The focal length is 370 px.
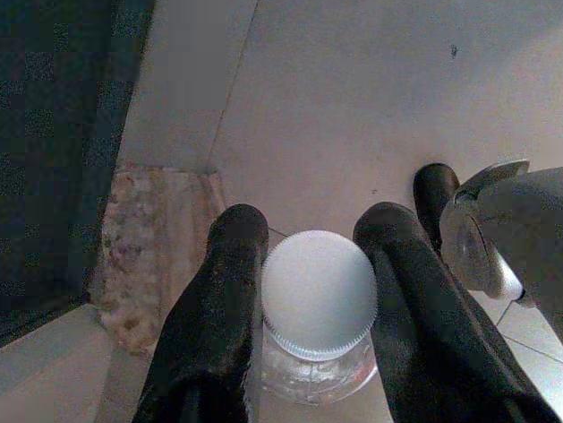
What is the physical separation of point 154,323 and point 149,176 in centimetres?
25.8

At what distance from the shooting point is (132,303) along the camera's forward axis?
64.5 centimetres

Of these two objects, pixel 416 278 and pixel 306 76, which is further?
pixel 306 76

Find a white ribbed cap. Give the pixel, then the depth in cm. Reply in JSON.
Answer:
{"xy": [318, 294], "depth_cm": 7.8}

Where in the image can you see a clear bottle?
(316, 340)

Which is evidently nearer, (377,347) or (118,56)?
(377,347)

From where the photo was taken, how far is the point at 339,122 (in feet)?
1.95

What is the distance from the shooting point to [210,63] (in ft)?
2.01

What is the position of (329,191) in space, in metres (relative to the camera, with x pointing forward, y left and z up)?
(0.612, -0.081, 0.034)

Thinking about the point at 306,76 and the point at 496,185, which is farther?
the point at 306,76

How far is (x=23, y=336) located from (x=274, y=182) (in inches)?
17.96

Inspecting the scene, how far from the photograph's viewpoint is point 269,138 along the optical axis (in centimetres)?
62.0

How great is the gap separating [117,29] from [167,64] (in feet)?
0.29

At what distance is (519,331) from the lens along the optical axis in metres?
0.59

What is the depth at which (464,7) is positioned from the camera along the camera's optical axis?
530mm

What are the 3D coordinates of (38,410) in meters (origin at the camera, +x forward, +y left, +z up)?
(0.559, 0.369, -0.302)

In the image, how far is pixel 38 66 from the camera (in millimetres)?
476

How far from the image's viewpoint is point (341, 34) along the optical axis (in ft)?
1.88

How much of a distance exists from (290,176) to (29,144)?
381mm
